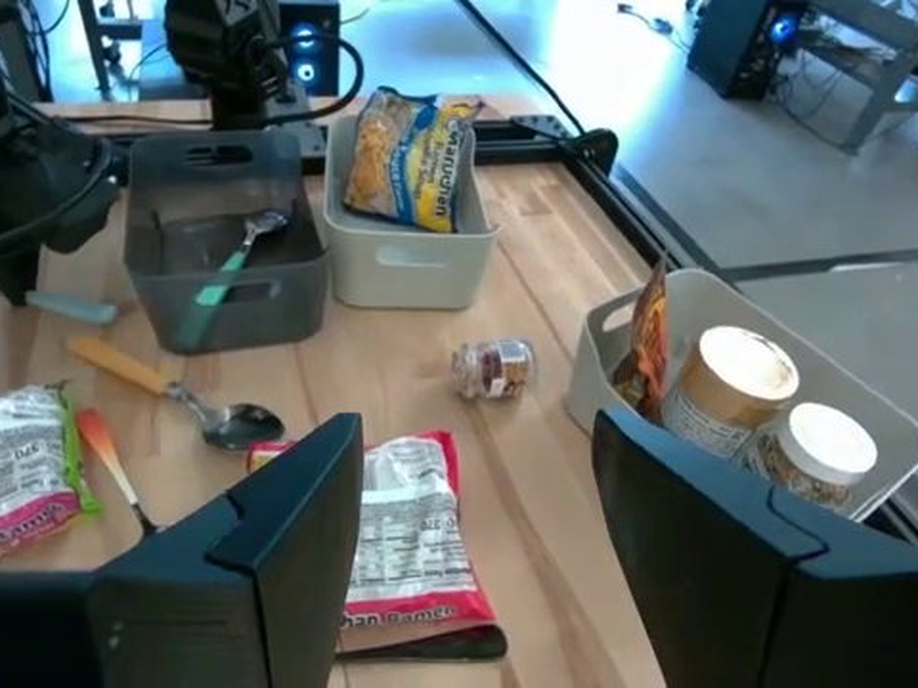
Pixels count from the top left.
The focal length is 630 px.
If the small jar at pixel (494, 369) is tapped gently on its right side as the camera sees it, so it shifts a bit, are the white-lidded jar at pixel (811, 451) and the small jar at pixel (494, 369) closer together or further apart afterwards? Answer: further apart
Seen from the wrist camera, if the gripper carried a box over to the white-lidded jar at pixel (811, 451), which way would the gripper move, right or left? Answer: right
